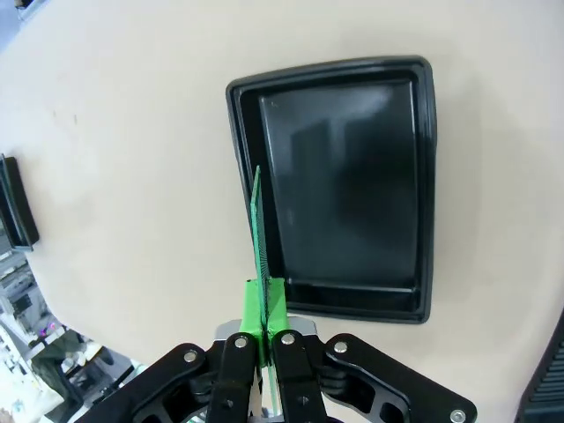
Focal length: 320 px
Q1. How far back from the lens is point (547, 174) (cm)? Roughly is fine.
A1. 17 cm

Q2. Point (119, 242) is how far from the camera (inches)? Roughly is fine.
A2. 15 in

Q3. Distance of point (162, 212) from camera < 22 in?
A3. yes

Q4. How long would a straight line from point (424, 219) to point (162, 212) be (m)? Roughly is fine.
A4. 0.25 m

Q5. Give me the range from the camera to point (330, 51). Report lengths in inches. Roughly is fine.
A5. 8 in

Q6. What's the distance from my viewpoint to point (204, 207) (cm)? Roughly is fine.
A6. 30 cm

